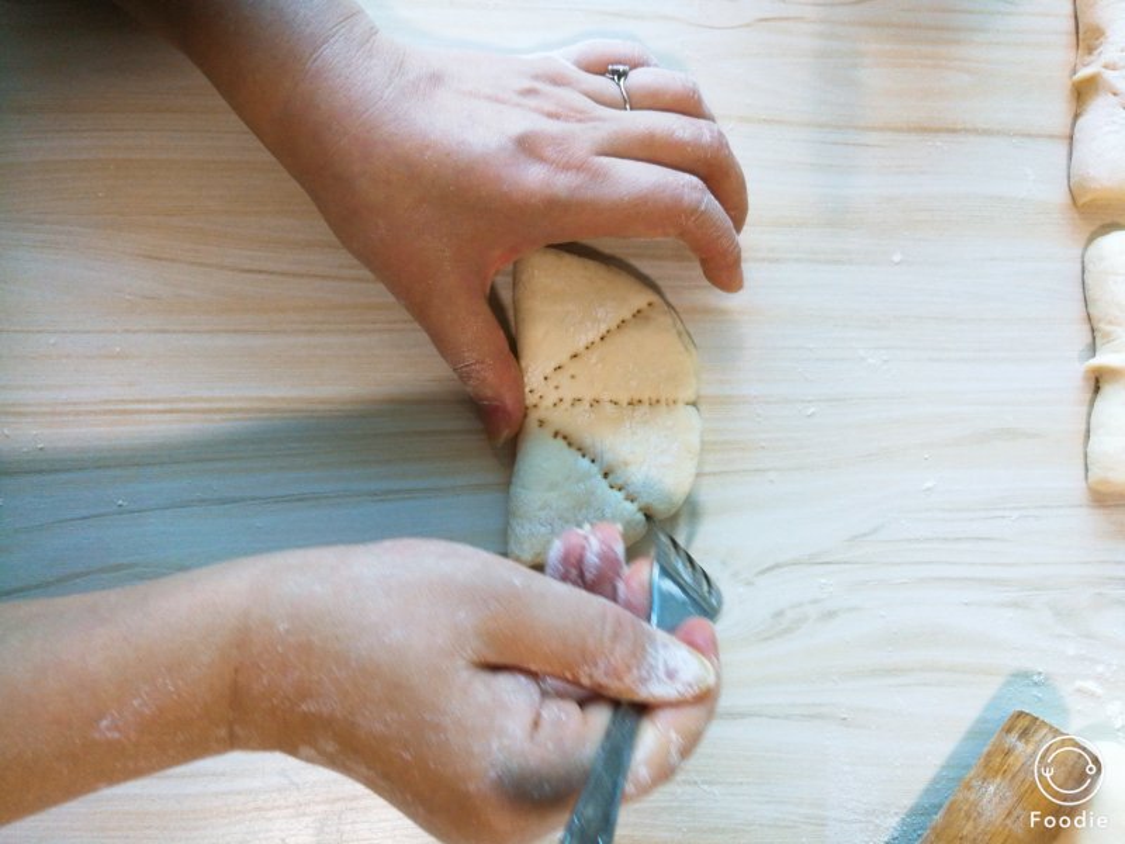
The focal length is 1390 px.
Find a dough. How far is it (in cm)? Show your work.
Location: (598, 401)
Opposite edges: (595, 260), (598, 519)
Size in the image = √((598 - 595)² + (519 - 260)²) = 259 px
True size ≈ 8.6 cm
Distance = focal length × true size / size in the image = 1390 × 8.6 / 259 = 46.2 cm
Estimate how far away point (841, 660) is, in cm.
47.1
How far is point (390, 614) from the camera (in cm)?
38.6
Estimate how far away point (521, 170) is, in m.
0.444
